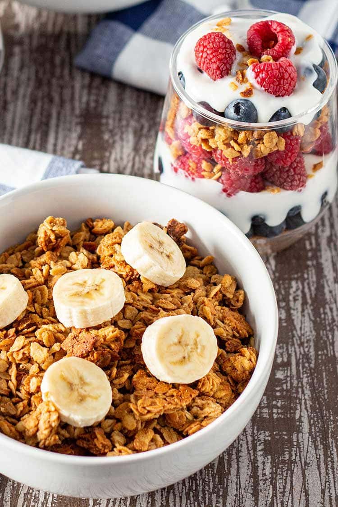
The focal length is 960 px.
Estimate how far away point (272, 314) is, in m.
0.41
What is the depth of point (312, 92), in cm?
44.5
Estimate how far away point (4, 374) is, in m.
0.41
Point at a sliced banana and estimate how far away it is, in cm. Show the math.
Location: (179, 348)
Opposite edges: (142, 351), (216, 345)
Size in pixels = √((216 − 142)² + (351 − 345)²) = 74 px
Actual size ≈ 3.1 cm
Distance from the camera = focal length × actual size / size in pixels = 960 × 3.1 / 74 = 40.2 cm
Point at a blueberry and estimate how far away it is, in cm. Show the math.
Location: (241, 111)
Opposite edges: (225, 108), (256, 113)
Size in pixels = √((256 − 225)² + (113 − 108)²) = 31 px
Actual size ≈ 1.4 cm
Distance from the camera = focal length × actual size / size in pixels = 960 × 1.4 / 31 = 43.4 cm
